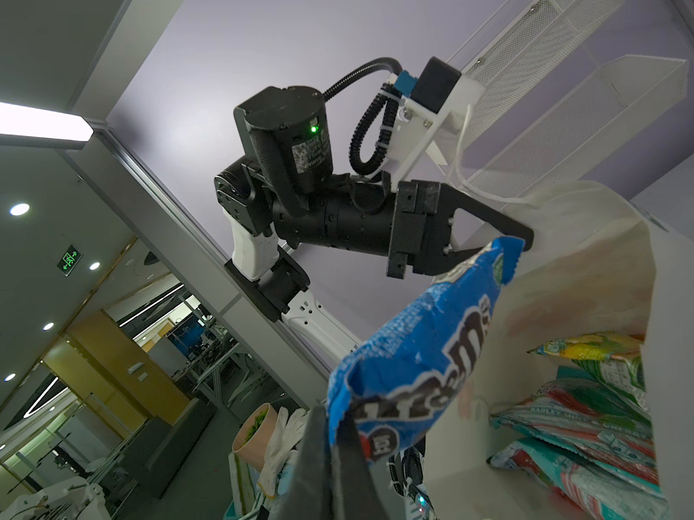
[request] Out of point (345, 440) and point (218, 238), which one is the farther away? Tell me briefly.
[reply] Farther: point (218, 238)
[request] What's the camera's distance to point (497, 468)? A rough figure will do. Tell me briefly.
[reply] 276 mm or so.
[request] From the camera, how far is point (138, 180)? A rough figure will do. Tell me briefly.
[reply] 702 mm from the camera.
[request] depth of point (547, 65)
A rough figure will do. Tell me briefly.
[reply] Close to 489 mm.
